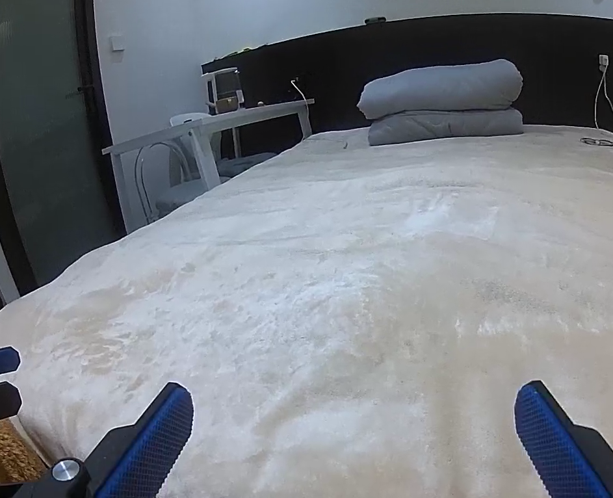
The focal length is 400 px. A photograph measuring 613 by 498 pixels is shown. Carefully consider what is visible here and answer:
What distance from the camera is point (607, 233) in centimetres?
46.2

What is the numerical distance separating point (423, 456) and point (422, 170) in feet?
2.18

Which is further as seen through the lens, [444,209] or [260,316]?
[444,209]

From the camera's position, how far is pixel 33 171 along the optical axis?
4.461 ft

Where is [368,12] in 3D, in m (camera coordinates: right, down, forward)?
(0.299, -1.287, 1.867)

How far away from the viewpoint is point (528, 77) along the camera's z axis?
1616 mm

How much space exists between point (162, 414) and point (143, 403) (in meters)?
0.29

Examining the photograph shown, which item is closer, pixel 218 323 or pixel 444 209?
pixel 218 323

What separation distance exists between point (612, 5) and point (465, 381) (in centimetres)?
222.7

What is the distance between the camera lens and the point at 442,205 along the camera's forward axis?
24.92 inches

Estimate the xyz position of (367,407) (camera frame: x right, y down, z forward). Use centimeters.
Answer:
(4.5, 12.2, 28.7)

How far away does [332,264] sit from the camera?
0.50m

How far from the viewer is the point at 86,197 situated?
1617 mm

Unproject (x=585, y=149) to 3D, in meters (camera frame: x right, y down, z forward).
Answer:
(0.910, -0.354, 1.062)

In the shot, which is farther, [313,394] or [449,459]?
[313,394]

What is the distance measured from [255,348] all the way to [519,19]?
6.606 feet

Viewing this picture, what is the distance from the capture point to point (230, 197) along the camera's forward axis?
103.2cm

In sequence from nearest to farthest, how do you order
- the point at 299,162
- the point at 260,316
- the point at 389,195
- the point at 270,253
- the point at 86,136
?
the point at 260,316 → the point at 270,253 → the point at 389,195 → the point at 299,162 → the point at 86,136

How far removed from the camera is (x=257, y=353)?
37.6cm

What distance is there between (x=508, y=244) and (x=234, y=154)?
214.2cm

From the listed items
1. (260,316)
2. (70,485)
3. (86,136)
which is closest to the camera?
(70,485)

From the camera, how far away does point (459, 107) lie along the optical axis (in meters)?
1.44

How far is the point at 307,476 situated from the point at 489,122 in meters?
1.51
